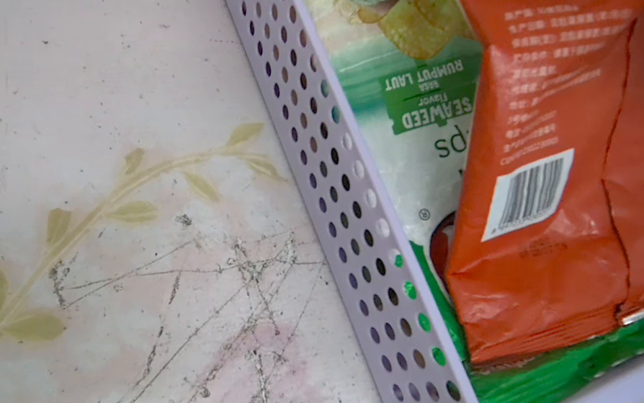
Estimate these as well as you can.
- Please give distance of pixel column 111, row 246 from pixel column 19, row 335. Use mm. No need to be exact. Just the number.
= 64
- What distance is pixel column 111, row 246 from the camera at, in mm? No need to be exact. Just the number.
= 251
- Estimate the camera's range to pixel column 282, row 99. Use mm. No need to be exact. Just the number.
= 301
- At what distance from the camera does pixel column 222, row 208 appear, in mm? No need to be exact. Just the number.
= 287
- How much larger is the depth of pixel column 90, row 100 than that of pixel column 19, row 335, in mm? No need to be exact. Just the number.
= 61
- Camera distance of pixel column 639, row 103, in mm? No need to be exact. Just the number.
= 260
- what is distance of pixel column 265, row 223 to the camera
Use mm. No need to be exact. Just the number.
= 296
